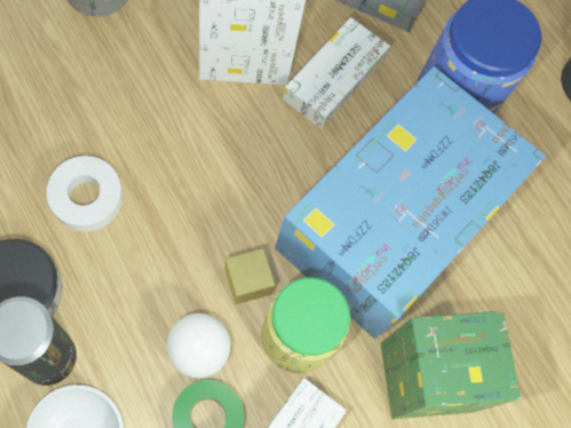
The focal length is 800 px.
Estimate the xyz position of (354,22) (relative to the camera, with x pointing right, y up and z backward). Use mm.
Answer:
(70, 196, -833)

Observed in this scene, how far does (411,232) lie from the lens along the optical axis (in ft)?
2.265

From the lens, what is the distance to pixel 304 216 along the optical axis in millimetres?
685

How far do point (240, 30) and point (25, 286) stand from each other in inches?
12.02

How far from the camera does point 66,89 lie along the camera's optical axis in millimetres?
808

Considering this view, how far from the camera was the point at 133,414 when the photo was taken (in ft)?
2.331

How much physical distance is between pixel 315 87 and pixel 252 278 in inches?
8.23

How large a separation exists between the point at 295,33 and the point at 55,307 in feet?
1.100

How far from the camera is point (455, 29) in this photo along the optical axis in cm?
73.1

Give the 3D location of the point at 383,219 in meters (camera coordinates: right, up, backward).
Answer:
(0.083, -0.004, -0.692)

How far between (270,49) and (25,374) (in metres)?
0.374

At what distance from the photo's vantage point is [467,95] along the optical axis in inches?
29.09

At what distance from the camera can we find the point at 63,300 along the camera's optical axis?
29.03 inches

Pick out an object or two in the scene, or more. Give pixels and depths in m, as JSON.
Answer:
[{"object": "box", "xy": [449, 365], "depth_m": 0.636}, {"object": "ball", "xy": [198, 346], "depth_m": 0.681}, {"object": "can", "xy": [30, 341], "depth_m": 0.591}, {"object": "jar", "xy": [488, 48], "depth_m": 0.727}]

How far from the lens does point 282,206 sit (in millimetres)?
790
